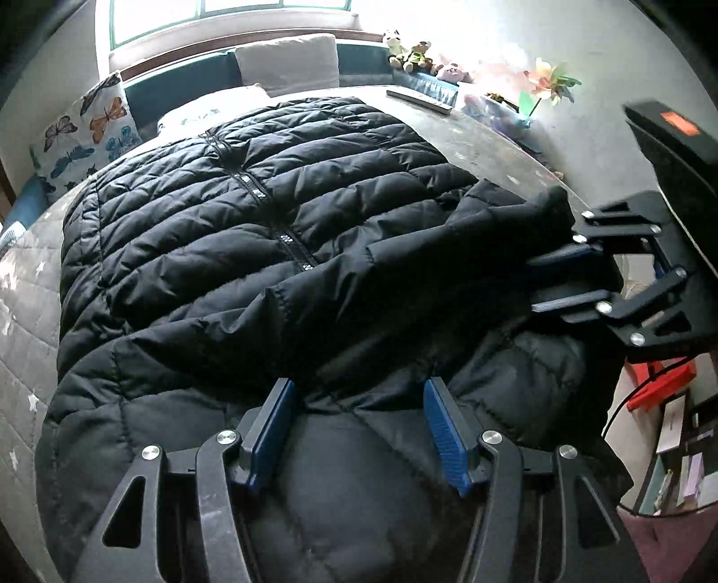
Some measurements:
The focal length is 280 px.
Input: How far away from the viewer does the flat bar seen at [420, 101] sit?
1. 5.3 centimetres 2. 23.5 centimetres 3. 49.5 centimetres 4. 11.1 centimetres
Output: 3
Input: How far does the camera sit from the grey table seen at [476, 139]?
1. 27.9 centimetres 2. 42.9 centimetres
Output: 2
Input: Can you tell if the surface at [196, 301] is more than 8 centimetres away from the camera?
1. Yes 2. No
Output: 1
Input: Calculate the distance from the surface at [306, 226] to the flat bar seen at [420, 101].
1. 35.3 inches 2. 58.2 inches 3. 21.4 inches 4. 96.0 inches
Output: 3
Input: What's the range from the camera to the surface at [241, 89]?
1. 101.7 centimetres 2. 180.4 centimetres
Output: 1
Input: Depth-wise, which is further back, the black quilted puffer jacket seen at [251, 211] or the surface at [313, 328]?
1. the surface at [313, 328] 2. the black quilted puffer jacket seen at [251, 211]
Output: 2
